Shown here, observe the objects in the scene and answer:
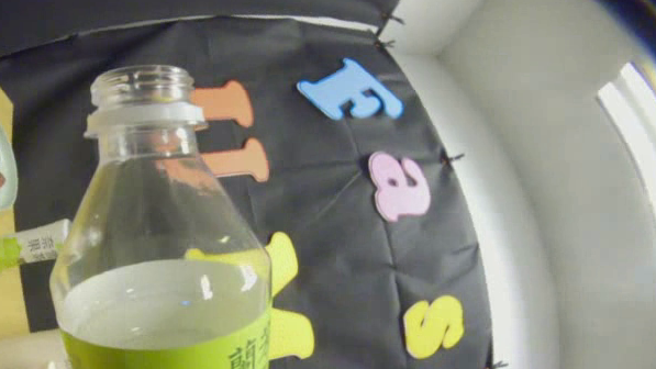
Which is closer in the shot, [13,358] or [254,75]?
[13,358]

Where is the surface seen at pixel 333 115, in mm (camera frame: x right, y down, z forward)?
(30, -242, 1088)

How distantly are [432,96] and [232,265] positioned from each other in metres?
1.79

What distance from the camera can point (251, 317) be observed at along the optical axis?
3.20 inches

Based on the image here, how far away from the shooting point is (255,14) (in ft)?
3.59

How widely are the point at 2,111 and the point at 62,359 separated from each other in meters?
0.69

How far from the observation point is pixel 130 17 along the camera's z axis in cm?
83.6

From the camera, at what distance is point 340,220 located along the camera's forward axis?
3.080ft

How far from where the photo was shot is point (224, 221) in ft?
0.29

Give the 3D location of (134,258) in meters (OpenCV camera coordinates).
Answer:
(-0.043, 0.019, 0.070)

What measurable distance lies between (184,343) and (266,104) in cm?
98.0

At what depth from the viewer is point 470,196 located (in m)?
1.48

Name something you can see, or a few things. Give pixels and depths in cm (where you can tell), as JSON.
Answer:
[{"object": "uncapped clear bottle", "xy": [166, 300]}, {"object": "little green-capped tube", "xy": [14, 249], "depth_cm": 36.2}]

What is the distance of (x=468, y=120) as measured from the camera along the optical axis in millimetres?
1828

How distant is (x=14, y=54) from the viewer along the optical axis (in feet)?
2.23

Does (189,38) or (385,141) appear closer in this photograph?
(189,38)

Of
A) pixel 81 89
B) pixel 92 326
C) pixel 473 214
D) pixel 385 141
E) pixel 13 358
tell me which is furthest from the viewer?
pixel 473 214

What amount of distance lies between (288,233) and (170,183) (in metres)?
0.78
